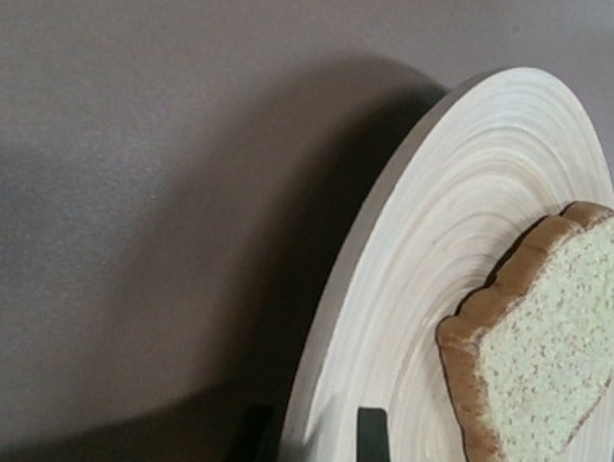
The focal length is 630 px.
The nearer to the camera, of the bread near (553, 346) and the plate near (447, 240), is the plate.
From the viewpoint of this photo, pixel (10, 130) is 13.5 centimeters away.
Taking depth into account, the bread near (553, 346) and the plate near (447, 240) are 9.2 centimeters apart.
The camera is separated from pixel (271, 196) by 19.6 centimeters.
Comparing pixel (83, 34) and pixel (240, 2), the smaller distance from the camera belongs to pixel (83, 34).
